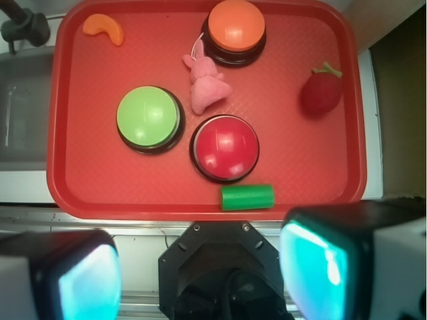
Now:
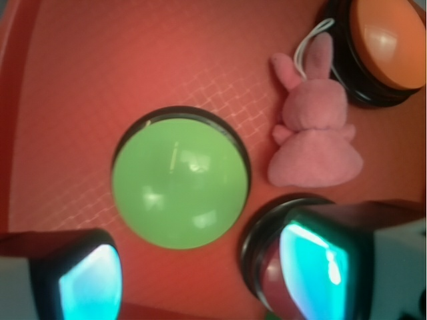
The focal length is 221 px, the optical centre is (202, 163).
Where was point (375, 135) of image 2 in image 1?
[248, 79]
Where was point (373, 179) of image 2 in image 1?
[255, 101]
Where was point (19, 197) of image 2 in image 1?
[71, 151]
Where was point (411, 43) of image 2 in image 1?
[239, 28]
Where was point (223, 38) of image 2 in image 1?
[158, 55]
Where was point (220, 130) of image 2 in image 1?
[159, 88]
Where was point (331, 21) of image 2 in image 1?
[202, 33]
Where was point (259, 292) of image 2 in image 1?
[199, 163]
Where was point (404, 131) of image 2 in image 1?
[266, 73]
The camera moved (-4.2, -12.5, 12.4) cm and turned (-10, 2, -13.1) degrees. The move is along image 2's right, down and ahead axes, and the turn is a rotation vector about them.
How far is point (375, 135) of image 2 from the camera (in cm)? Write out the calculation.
Same point in image 1: (248, 79)
Lens distortion: too large to triangulate
Depth ≈ 14.8 cm
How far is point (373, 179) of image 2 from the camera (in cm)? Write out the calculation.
Same point in image 1: (255, 101)
Lens distortion: too large to triangulate
Depth ≈ 15.3 cm
